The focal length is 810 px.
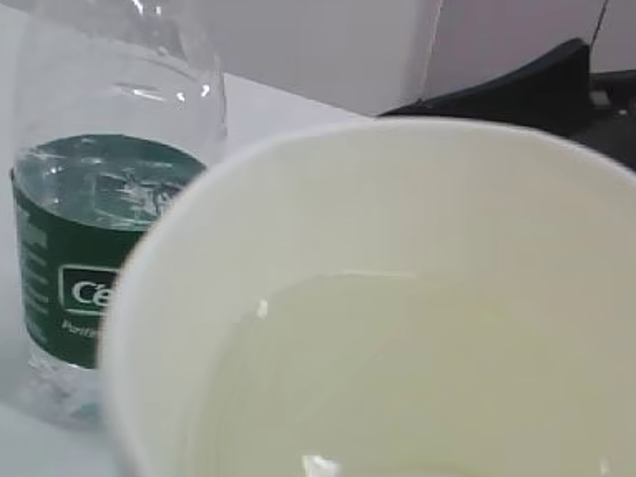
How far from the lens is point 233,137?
0.47 m

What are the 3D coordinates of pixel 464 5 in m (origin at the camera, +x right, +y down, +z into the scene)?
(0.350, -0.555, 1.954)

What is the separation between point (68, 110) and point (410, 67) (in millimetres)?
1686

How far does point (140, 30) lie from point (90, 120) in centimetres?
2.8

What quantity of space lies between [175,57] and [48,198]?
0.178 ft

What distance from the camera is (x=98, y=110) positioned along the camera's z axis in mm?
231

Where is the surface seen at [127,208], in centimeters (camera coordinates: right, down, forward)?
(-5.4, -0.8, 23.9)

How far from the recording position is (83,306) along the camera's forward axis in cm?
25.1

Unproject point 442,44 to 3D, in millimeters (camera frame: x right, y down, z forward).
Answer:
(308, -479, 2016)

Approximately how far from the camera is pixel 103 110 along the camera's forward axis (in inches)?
9.08

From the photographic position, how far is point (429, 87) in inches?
81.78

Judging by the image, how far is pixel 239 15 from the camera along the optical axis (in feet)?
3.31

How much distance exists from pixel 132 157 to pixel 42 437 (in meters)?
0.10

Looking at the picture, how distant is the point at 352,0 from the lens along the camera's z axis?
1357 mm

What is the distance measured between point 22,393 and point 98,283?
6.5 cm

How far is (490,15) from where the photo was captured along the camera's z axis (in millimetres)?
1942

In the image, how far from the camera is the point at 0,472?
0.839ft
